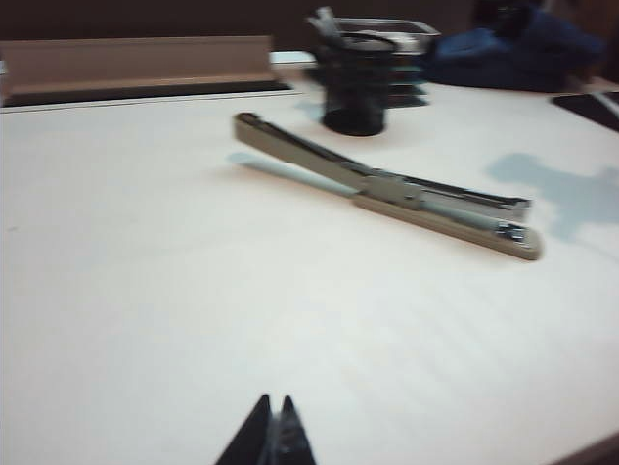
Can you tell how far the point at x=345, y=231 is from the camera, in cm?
37.2 centimeters or so.
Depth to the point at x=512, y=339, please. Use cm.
Roughly 28.5 centimeters.
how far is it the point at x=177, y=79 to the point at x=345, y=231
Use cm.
I get 43.1 centimeters.
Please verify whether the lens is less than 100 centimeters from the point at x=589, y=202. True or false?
true
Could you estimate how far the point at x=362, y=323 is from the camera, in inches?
Around 11.3 inches.
